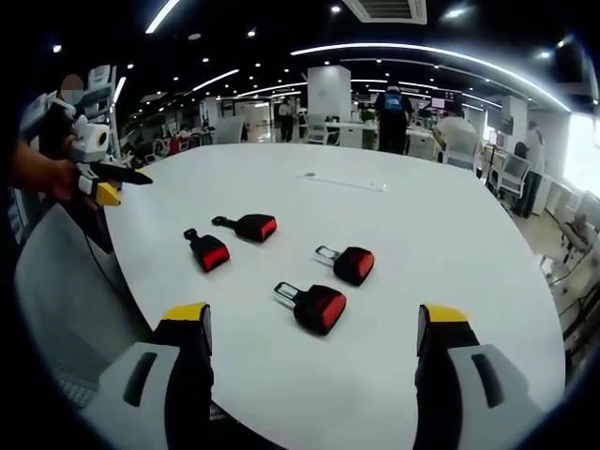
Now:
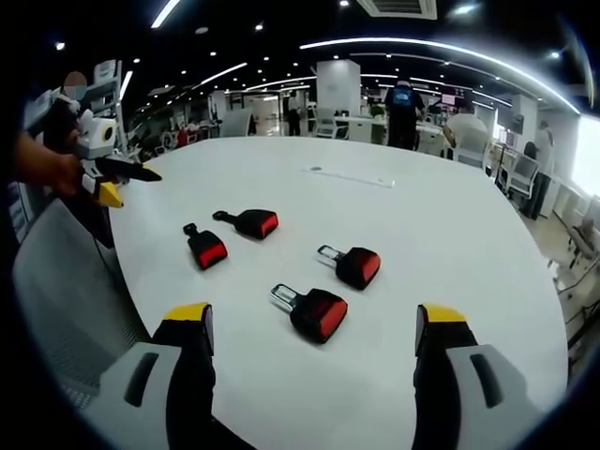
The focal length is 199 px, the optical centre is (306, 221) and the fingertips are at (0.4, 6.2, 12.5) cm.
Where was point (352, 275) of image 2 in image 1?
[349, 272]
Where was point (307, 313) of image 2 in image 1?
[309, 307]
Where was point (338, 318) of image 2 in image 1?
[338, 311]
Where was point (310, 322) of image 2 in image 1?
[313, 315]
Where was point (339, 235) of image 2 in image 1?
[334, 238]
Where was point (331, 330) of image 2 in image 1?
[332, 322]
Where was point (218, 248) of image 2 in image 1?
[221, 251]
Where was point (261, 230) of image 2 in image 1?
[261, 233]
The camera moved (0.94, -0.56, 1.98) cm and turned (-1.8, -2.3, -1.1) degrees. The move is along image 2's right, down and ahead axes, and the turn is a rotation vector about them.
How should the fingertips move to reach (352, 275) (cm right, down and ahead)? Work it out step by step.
Same point in image 1: (349, 272)
Lens distortion: small
Corrected for the turn = (349, 272) rotated by (1.8, 2.3, 1.1) degrees = (356, 267)
Disparity in y = 267 − 275 = -8 px, too small to triangulate
Depth ≈ 24.0 cm
Right of the camera ≈ 5.9 cm
Down from the camera ≈ 6.8 cm
From the fingertips = (right, down, depth) − fingertips = (5.9, 6.8, 24.0) − (0.4, 6.2, 12.5) = (5.5, 0.6, 11.5) cm
Between the fingers? no
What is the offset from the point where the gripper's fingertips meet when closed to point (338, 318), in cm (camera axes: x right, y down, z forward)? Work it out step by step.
Same point in image 1: (338, 311)
Lens distortion: too large to triangulate
Depth ≈ 19.1 cm
Right of the camera ≈ 3.5 cm
Down from the camera ≈ 10.3 cm
From the fingertips = (right, down, depth) − fingertips = (3.5, 10.3, 19.1) − (0.4, 6.2, 12.5) = (3.1, 4.1, 6.6) cm
Between the fingers? no
